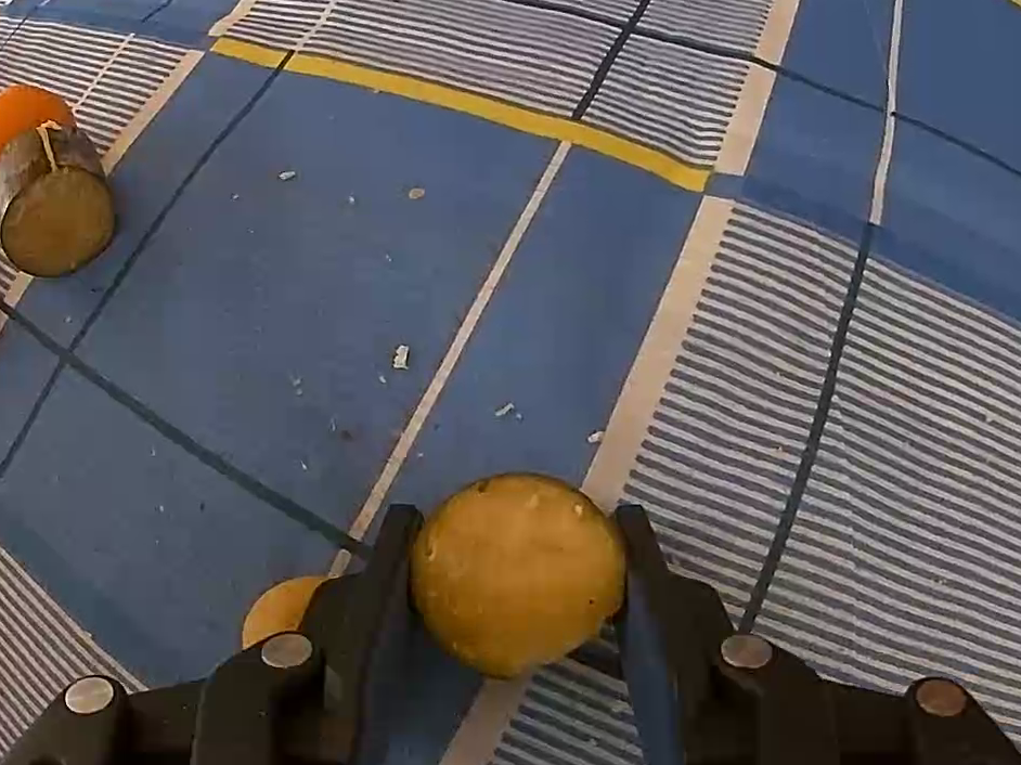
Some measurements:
Input: Hey, how wide's the yellow fruit?
1) 2.0 cm 2) 3.5 cm 3) 10.4 cm 4) 6.0 cm
Output: 2
Input: How far into the scene is the bench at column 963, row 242, counting from the camera?
1) 13.6 cm 2) 8.0 cm
Output: 1
Input: If I'm looking through this camera, how far away is the yellow fruit?
1) 9.7 cm 2) 20.9 cm
Output: 1
